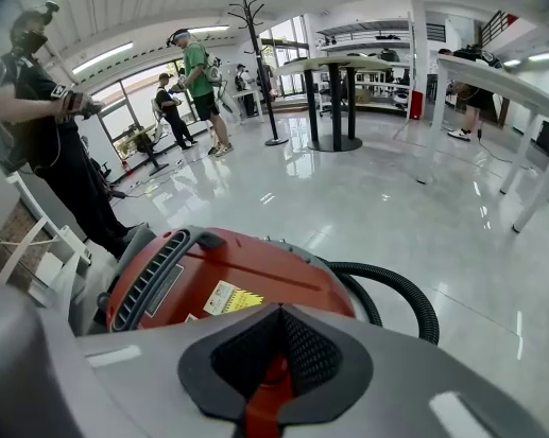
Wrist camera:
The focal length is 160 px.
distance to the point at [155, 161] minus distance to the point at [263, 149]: 0.95 m
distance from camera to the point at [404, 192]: 0.75 m
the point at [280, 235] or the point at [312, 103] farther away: the point at [312, 103]
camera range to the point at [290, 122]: 2.67 m
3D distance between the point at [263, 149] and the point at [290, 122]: 1.38 m
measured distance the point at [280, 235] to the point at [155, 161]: 3.30 m
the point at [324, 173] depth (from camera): 1.06 m
